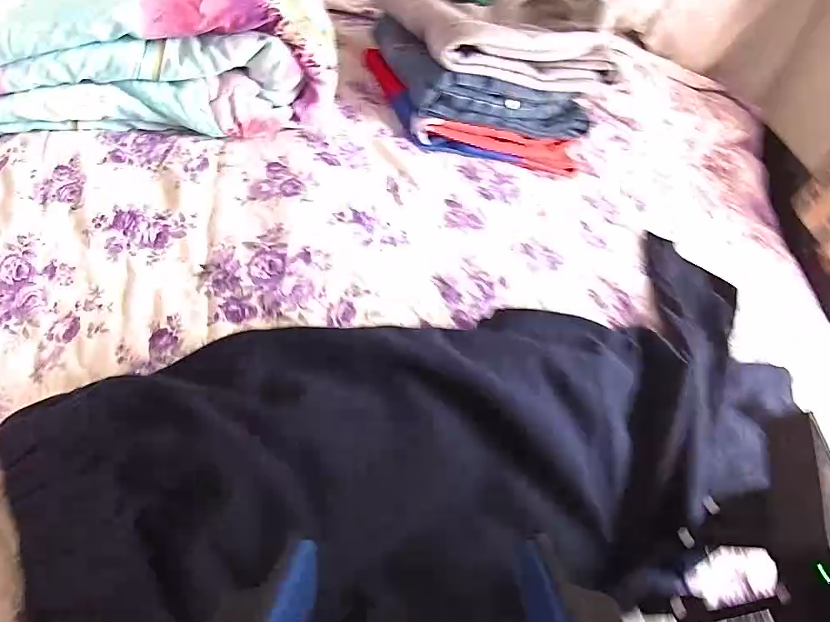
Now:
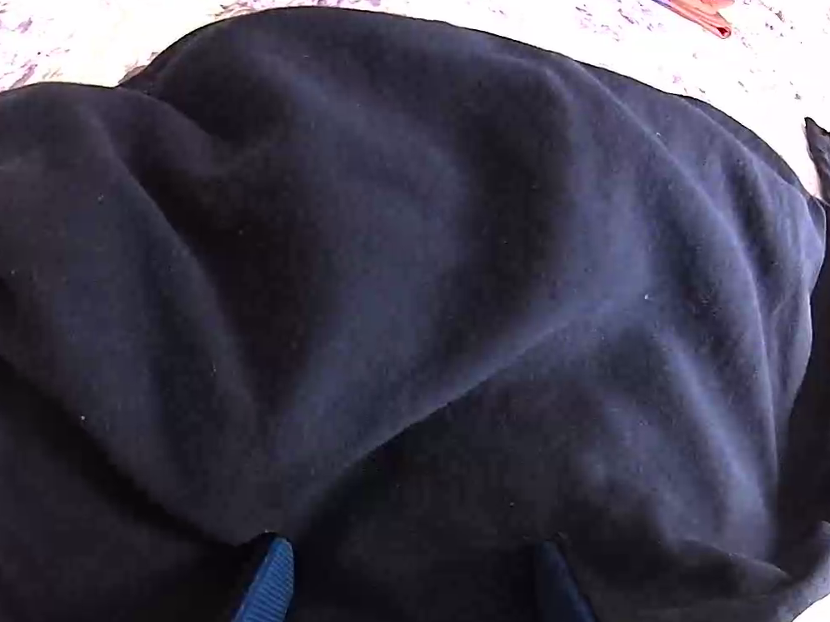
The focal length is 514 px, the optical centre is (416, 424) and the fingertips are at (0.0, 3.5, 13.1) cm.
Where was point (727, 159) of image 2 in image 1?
[541, 361]
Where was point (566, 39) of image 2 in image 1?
[440, 245]
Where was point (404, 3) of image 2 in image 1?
[326, 256]
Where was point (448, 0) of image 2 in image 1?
[357, 235]
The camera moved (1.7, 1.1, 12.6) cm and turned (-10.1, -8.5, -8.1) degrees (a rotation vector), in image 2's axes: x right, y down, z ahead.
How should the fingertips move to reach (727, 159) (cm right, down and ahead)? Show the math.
Same point in image 1: (541, 361)
Lens distortion: too large to triangulate
Estimated depth ≈ 13.9 cm
Right of the camera ≈ 11.0 cm
Down from the camera ≈ -9.4 cm
Offset = (right, down, depth) − fingertips = (11.0, -9.4, 13.9) − (0.0, 3.5, 13.1) = (11.0, -12.9, 0.8) cm
Would closing now pinch that exact spot? no
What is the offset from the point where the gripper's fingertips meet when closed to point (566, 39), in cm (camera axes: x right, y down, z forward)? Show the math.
Same point in image 1: (440, 245)
Lens distortion: too large to triangulate
Estimated depth ≈ 19.6 cm
Right of the camera ≈ 7.5 cm
Down from the camera ≈ -19.4 cm
Offset = (right, down, depth) − fingertips = (7.5, -19.4, 19.6) − (0.0, 3.5, 13.1) = (7.5, -22.9, 6.5) cm
Would closing now pinch that exact spot? no
